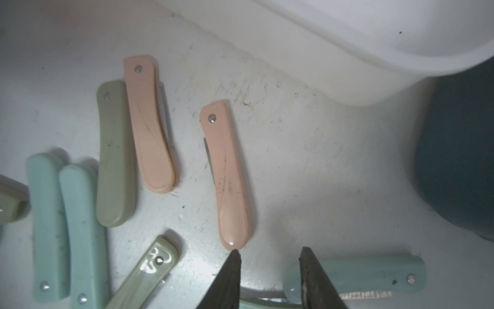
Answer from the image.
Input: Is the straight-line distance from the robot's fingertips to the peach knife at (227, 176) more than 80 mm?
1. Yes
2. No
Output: 2
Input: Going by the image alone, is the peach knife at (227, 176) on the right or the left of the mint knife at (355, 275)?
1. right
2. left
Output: 2
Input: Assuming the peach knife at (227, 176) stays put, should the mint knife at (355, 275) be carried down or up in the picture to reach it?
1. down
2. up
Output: 2
